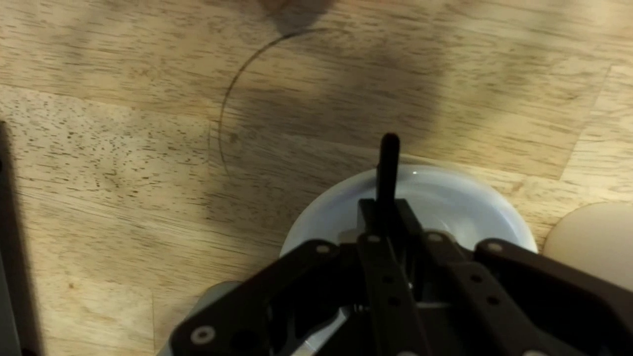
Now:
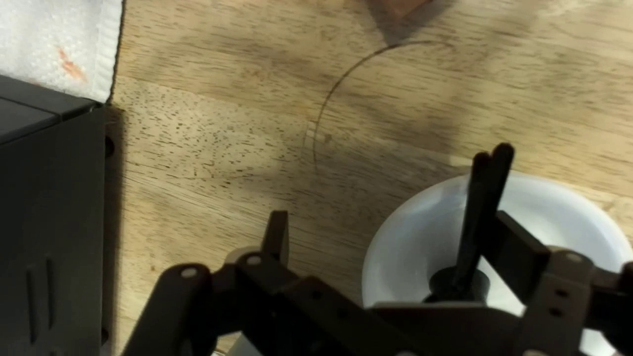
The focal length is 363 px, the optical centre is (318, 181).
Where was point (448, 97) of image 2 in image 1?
[352, 87]
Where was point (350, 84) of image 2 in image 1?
[249, 79]
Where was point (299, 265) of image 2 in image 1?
[226, 269]
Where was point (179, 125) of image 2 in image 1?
[70, 134]
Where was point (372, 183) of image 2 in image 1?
[287, 181]
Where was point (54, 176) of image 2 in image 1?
out of view
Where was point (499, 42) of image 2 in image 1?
[396, 27]
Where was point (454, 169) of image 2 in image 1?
[366, 161]
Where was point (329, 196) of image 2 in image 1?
[244, 197]
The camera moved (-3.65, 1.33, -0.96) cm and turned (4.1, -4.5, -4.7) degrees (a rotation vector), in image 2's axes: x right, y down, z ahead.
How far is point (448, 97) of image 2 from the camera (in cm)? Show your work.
In image 1: (352, 87)
Lens distortion: small
Without the rotation = (352, 87) rotated by (-4.1, 4.5, 4.7) degrees = (387, 118)
Shift in x = 387 - 448 = -61 px
Pixels from centre = 387 - 318 = 69 px
Depth = (focal length * move right - pixels from centre * move ahead) / shift = (363 * (-3.65) - 69 * (-0.96)) / (-61) = (-1324.95 - (-66.24)) / (-61) = -1258.71 / (-61) = 20.6 cm
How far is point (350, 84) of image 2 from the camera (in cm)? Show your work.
In image 1: (249, 79)
Lens distortion: small
Without the rotation = (249, 79) rotated by (-4.1, 4.5, 4.7) degrees = (286, 103)
Shift in x = 286 - 350 = -64 px
Pixels from centre = 286 - 318 = -32 px
Depth = (focal length * move right - pixels from centre * move ahead) / shift = (363 * (-3.65) - (-32) * (-0.96)) / (-64) = (-1324.95 - 30.72) / (-64) = -1355.67 / (-64) = 21.2 cm
